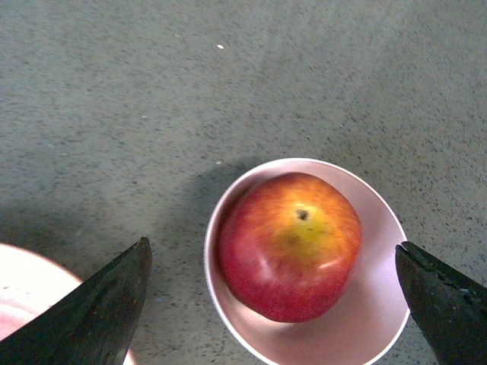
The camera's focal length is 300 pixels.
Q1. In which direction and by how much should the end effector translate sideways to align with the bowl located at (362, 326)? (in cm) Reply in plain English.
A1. To line the gripper up with the bowl located at (362, 326), it needs to move 5cm to the right.

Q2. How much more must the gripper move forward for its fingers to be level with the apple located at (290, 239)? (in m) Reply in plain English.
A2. Looking down the gripper's axis, the fingertips are behind the apple located at (290, 239) by 0.03m.

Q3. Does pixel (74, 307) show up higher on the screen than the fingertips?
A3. No.

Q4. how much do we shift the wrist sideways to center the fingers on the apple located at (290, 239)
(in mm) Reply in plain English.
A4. Measured left/right from the fingertips, the apple located at (290, 239) sits 13mm to the right.

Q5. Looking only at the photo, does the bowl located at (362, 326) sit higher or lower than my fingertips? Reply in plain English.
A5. The bowl located at (362, 326) is lower in the photo.

